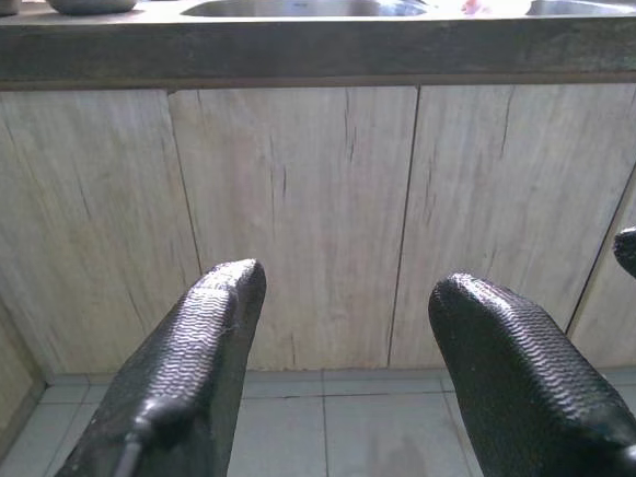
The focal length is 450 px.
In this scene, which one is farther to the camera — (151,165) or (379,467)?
(379,467)

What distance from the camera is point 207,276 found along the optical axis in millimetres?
87

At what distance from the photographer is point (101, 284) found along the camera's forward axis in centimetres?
88.0

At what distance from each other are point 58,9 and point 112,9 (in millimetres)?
81

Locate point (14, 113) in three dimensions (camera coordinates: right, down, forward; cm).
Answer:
(-46.4, -19.2, 67.9)

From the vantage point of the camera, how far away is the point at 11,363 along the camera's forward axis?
904 millimetres

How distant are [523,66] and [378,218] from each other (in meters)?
0.325

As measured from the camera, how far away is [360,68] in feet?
2.067

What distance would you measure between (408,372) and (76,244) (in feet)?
2.438

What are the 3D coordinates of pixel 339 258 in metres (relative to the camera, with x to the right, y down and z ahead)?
(0.041, 0.038, 0.844)

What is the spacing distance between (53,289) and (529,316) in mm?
992

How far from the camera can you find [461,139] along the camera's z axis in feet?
2.326

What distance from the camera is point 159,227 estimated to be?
0.800m

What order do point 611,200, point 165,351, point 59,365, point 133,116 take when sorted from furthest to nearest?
point 59,365, point 611,200, point 133,116, point 165,351

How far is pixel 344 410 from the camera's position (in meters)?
0.948

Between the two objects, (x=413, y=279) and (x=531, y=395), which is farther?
(x=413, y=279)

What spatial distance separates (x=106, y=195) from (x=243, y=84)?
31.7 cm

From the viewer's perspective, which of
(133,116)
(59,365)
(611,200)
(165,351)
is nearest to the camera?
(165,351)

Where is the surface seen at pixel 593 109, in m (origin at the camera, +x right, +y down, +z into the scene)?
(0.428, -0.200, 0.685)

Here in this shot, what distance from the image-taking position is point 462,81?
65.2 cm

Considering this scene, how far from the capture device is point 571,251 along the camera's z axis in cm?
84.4

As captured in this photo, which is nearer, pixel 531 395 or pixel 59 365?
pixel 531 395

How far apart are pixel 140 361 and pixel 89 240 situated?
852 millimetres
